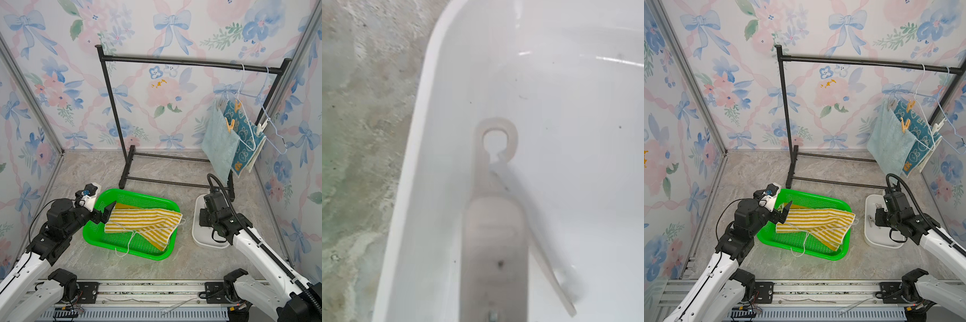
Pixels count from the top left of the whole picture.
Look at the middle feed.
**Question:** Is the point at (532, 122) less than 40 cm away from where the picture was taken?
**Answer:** Yes

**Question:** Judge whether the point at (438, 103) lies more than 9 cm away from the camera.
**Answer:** Yes

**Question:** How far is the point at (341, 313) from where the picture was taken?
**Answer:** Its depth is about 22.3 cm.

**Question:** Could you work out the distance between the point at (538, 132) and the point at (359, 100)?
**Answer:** It's about 10.9 cm.

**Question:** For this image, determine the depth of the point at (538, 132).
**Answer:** Approximately 21.5 cm.

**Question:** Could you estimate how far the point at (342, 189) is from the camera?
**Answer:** 23.0 cm.

